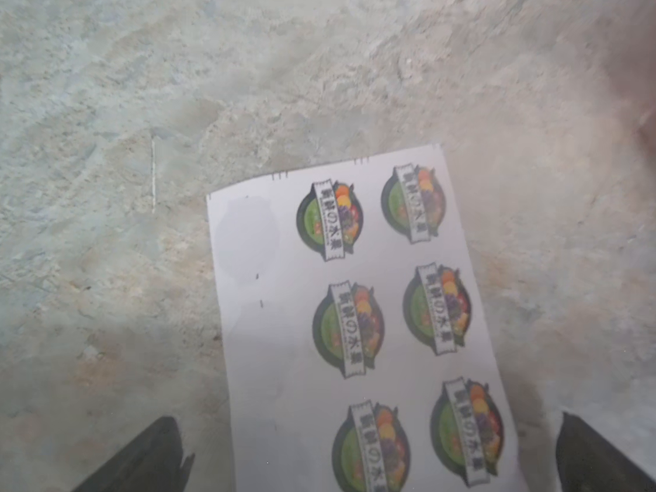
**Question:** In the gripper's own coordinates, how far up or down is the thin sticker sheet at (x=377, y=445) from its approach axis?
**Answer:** 9 millimetres down in the tool frame.

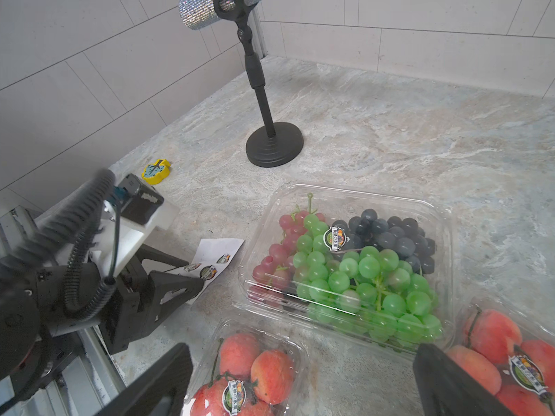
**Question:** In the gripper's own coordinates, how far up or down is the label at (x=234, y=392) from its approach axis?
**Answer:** 135 millimetres down in the tool frame.

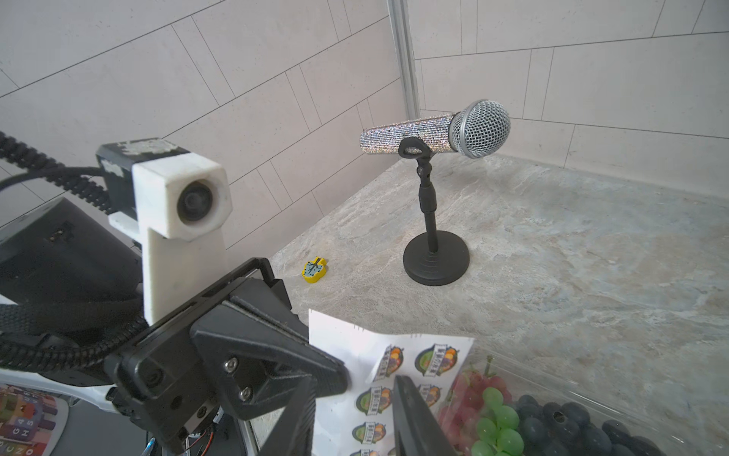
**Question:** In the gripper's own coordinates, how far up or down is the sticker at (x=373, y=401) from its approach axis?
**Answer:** 36 millimetres down in the tool frame.

